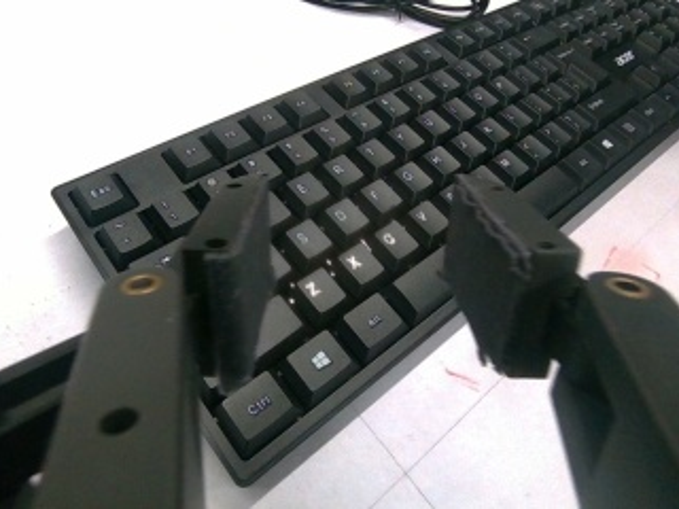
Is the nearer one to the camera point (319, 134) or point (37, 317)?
point (37, 317)

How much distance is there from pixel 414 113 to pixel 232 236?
16.5 centimetres

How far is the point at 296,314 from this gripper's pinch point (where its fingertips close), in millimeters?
57

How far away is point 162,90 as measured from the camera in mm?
231

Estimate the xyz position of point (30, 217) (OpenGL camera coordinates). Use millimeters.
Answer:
(-122, 15, -178)

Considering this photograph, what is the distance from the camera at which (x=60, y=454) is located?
4.9 cm

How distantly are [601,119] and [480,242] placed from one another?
0.196 metres

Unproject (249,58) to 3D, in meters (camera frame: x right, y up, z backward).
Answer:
(-0.051, 0.111, -0.258)

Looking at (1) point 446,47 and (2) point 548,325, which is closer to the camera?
(2) point 548,325

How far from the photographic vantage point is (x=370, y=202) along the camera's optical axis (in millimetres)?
186

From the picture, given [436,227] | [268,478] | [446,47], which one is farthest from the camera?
[446,47]

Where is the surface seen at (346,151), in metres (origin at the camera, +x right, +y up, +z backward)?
(0.003, 0.046, -0.204)

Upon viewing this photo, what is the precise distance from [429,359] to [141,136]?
16.1 centimetres

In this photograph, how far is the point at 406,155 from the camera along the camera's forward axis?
8.06 inches

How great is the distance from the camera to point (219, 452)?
5.24 inches

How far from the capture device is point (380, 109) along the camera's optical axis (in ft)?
0.715

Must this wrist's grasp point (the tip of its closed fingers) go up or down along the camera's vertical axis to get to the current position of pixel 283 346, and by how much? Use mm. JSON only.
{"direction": "down", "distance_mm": 35}

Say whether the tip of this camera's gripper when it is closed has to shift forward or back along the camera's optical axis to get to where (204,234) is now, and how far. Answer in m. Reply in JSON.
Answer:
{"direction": "back", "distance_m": 0.024}

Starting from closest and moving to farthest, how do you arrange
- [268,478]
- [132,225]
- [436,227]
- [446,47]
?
[268,478], [132,225], [436,227], [446,47]

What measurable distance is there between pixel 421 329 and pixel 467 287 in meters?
0.063

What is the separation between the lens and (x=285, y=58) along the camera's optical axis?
0.263 meters

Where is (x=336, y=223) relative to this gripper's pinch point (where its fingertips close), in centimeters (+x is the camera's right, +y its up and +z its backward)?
(-0.4, 0.7, -6.9)

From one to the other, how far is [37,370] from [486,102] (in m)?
0.225

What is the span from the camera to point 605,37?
0.963 ft

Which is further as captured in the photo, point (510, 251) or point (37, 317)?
point (37, 317)

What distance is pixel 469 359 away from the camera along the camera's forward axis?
0.177 meters

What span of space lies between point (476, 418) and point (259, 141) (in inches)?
5.50
